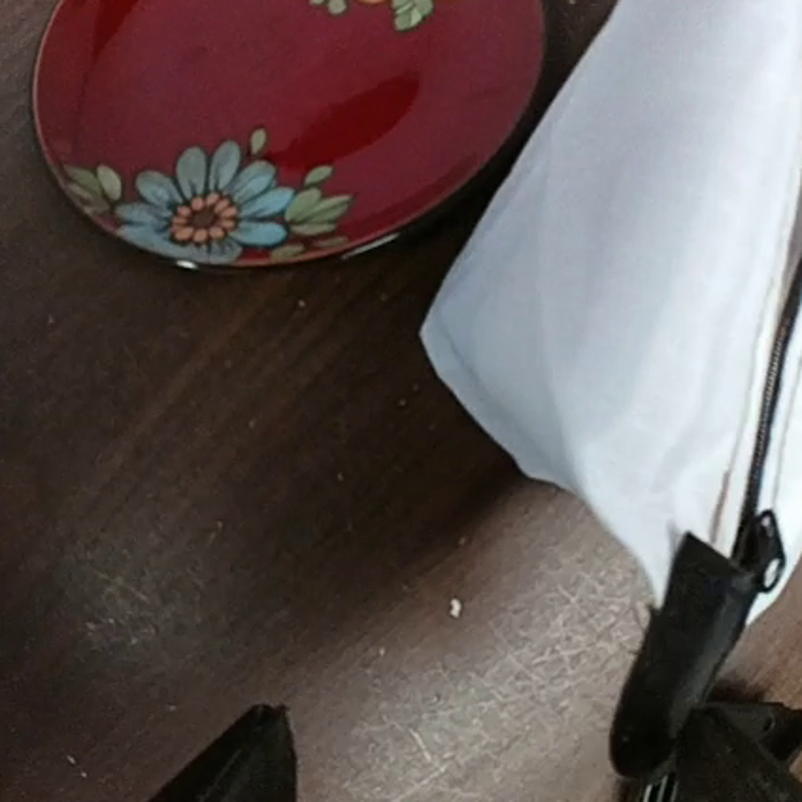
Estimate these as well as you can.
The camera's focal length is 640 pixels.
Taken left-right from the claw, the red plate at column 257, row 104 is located 7 cm left.
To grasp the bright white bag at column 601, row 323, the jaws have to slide right.
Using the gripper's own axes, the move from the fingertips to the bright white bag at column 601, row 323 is 2 cm right, 6 cm up and 3 cm forward.
